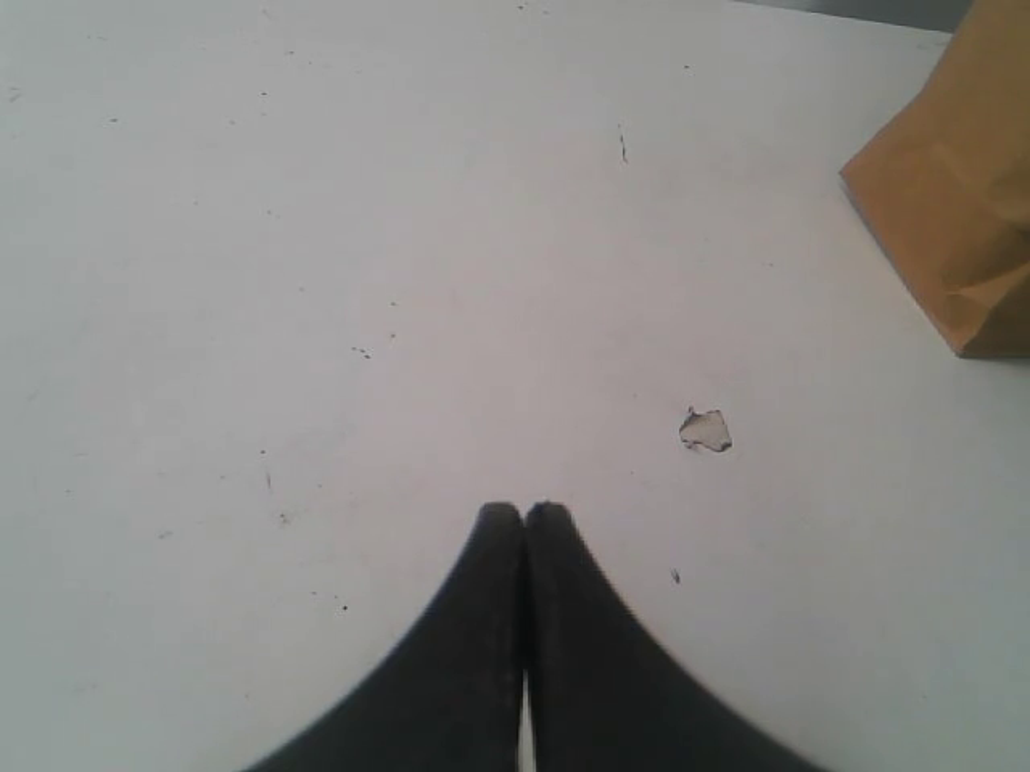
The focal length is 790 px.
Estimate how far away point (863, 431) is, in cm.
32.7
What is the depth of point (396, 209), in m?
0.394
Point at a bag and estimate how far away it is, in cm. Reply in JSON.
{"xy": [939, 185], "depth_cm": 36.5}
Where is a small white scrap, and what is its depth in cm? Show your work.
Position in the image: (702, 430)
Opposite edges: (681, 427), (728, 432)
Size in pixels = sqrt((728 - 681)^2 + (432 - 427)^2) = 47 px
Real size: about 1.9 cm
Depth = focal length * real size / size in pixels = 790 * 1.9 / 47 = 31.9 cm
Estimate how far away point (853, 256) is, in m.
0.417
